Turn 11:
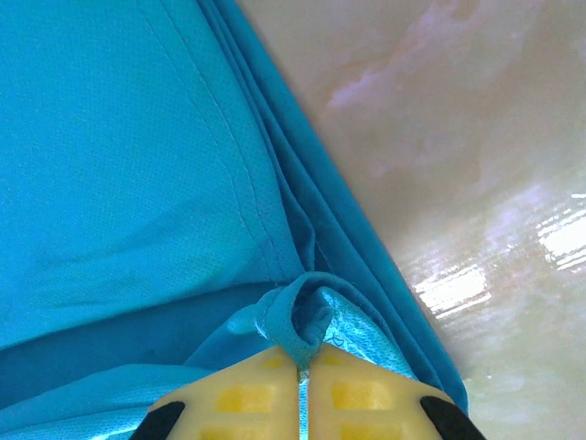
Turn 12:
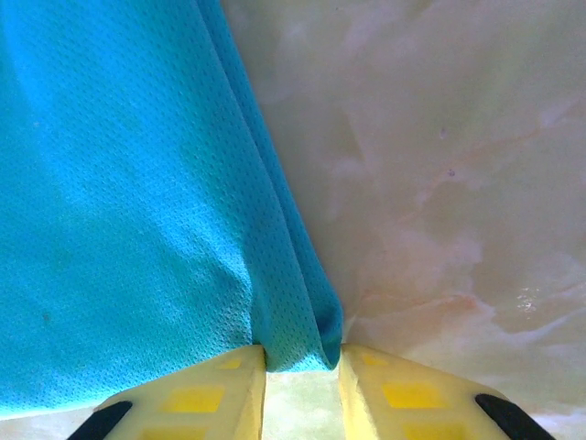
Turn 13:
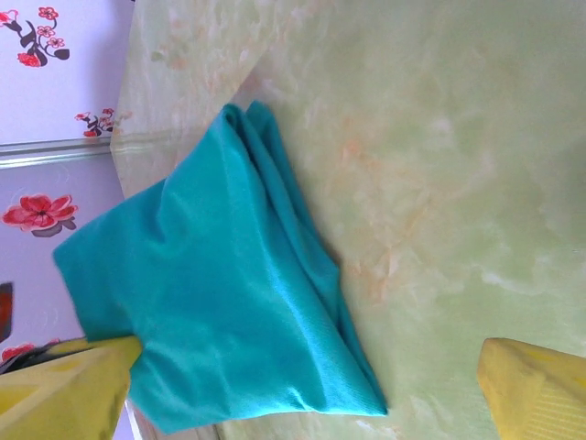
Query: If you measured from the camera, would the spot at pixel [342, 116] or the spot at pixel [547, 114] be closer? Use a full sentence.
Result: Of the spot at pixel [342, 116] and the spot at pixel [547, 114], the camera is closer to the spot at pixel [547, 114].
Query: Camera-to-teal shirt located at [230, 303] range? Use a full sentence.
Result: The teal shirt located at [230, 303] sits 24.5 cm from the camera.
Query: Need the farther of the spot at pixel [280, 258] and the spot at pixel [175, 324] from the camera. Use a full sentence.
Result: In terms of distance to the camera, between the spot at pixel [280, 258] and the spot at pixel [175, 324] the larger belongs to the spot at pixel [175, 324].
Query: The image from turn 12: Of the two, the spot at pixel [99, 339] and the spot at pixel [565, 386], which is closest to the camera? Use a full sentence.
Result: Comparing the spot at pixel [99, 339] with the spot at pixel [565, 386], the nearer to the camera is the spot at pixel [565, 386].
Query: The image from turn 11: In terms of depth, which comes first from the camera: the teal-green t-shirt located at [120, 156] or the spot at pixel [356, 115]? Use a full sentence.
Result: Between the teal-green t-shirt located at [120, 156] and the spot at pixel [356, 115], the one closer to the camera is the spot at pixel [356, 115].
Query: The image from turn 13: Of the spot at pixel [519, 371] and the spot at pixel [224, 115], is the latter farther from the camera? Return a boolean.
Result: true
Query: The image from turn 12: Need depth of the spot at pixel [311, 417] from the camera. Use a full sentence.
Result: The range from the camera to the spot at pixel [311, 417] is 10.2 cm.
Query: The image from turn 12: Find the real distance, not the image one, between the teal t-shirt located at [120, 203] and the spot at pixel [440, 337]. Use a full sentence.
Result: From the teal t-shirt located at [120, 203] to the spot at pixel [440, 337] it is 8.6 cm.
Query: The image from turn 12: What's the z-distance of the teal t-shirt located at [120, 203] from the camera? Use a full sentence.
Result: The camera sees the teal t-shirt located at [120, 203] at a depth of 9.2 cm.
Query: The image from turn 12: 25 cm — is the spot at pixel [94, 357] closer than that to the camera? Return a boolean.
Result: true
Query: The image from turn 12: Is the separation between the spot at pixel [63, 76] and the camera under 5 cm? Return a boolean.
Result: false
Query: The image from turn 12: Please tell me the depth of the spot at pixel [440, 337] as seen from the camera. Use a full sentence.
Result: The spot at pixel [440, 337] is at a depth of 8.3 cm.
